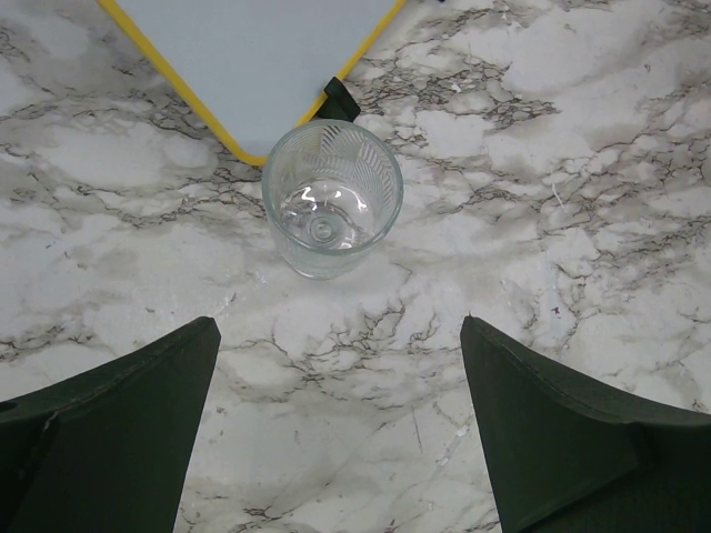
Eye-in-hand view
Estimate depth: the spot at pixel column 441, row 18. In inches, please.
14.4 inches

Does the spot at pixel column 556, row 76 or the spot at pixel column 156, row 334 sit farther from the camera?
the spot at pixel column 556, row 76

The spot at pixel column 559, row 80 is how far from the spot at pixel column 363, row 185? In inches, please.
9.3 inches

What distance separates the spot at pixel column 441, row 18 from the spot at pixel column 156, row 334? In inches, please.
13.3 inches

